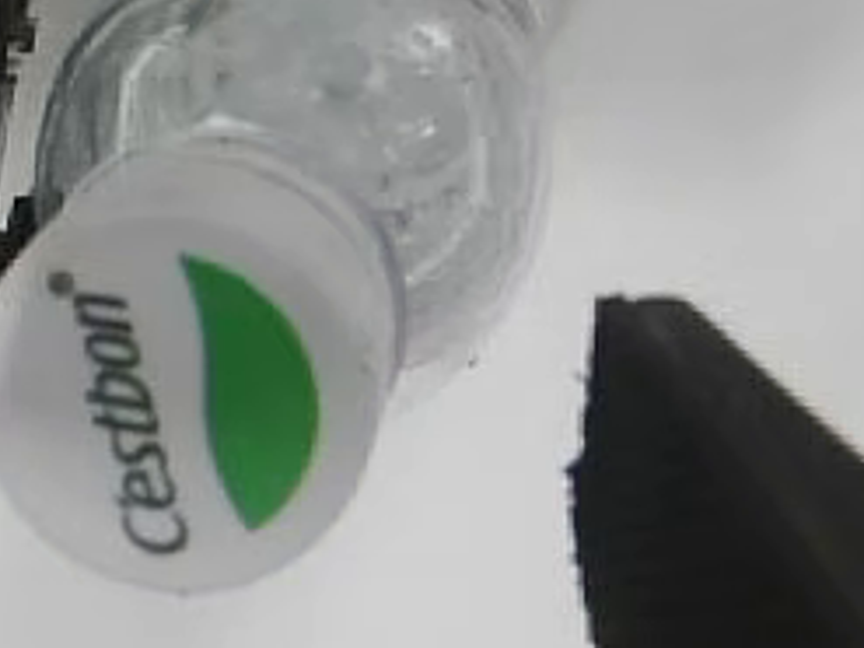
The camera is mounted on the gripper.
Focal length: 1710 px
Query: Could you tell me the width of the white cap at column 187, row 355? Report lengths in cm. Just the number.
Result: 3.0
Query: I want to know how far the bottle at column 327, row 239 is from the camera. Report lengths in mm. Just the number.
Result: 129
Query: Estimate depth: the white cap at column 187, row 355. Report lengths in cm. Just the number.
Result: 12.6
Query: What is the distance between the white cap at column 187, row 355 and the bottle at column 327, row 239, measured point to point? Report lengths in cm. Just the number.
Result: 1.4
